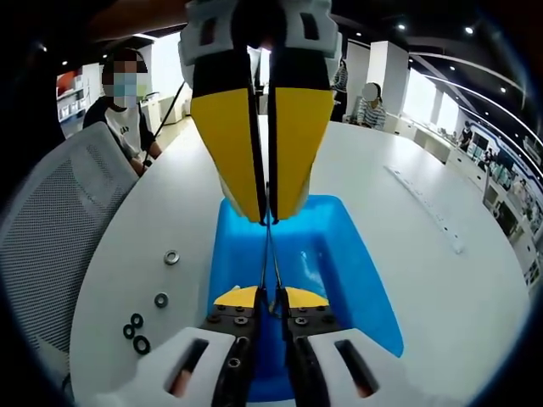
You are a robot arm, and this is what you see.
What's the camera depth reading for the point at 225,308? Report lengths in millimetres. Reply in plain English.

It's 76 millimetres away.

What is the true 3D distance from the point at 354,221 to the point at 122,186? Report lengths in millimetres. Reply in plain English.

Around 401 millimetres, point to point.

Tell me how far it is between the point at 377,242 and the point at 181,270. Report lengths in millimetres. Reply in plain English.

Around 237 millimetres, point to point.

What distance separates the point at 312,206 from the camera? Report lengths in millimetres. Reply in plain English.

Approximately 185 millimetres.

